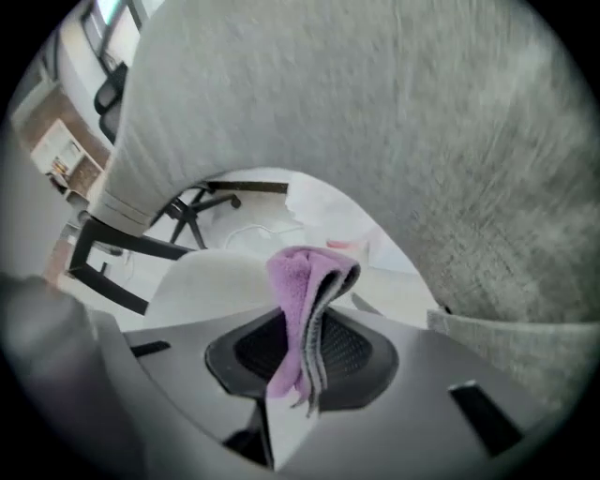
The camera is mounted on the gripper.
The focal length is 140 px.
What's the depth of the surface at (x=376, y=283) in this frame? 58.2 cm
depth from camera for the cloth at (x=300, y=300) 9.0 cm
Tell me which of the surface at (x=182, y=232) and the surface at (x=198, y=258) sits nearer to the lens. The surface at (x=198, y=258)
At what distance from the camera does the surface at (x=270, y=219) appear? 88.7 cm
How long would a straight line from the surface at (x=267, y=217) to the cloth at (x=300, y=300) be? 86.0 cm
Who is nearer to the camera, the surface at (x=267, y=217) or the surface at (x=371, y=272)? The surface at (x=371, y=272)
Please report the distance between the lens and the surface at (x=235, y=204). 96.5 cm
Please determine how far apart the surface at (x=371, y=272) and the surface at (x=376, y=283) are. 5.6 cm
